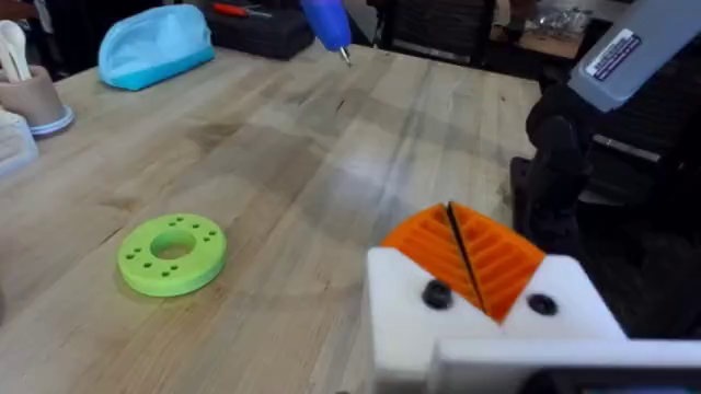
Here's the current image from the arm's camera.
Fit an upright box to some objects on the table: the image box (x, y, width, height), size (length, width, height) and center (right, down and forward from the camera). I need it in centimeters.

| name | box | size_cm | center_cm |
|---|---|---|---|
| green plastic ring | [118, 213, 109, 84] | [8.4, 8.4, 2.0] | [-15.5, 5.3, 35.1] |

